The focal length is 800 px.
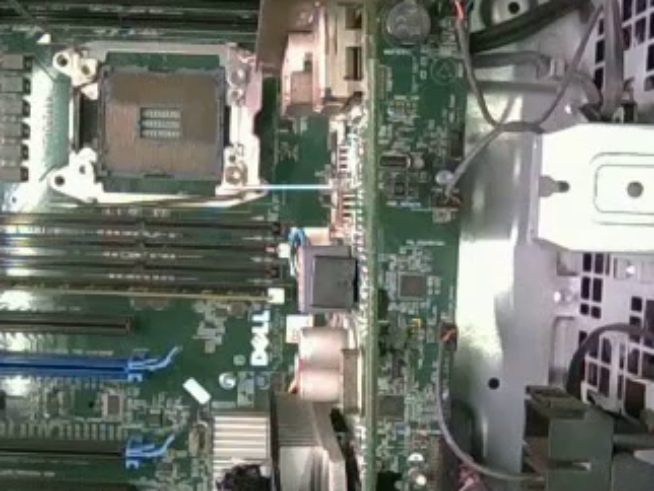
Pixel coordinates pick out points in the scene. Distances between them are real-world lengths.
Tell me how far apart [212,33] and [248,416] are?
0.181 metres

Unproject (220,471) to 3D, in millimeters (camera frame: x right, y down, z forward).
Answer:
(-51, 109, 377)

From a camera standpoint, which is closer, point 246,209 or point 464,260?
point 246,209

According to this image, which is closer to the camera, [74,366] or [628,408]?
[628,408]

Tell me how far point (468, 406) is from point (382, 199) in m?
0.113

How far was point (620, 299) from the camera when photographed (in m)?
0.359

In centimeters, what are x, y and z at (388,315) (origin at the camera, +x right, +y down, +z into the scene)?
(2.9, 3.4, 38.6)

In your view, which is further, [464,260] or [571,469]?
[464,260]

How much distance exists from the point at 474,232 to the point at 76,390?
0.209 metres

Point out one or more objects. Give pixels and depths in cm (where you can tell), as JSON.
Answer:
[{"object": "gpu", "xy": [348, 181]}, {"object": "empty CPU socket", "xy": [153, 120], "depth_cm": 37.1}]

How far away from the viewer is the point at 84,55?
36.7 centimetres

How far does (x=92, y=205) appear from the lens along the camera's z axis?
0.370 m

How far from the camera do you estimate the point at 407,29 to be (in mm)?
377

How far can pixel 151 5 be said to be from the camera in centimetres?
37.0

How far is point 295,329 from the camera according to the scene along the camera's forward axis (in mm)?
381

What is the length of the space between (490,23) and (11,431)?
0.306 meters

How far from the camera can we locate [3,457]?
14.57 inches

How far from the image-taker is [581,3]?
40.4 centimetres
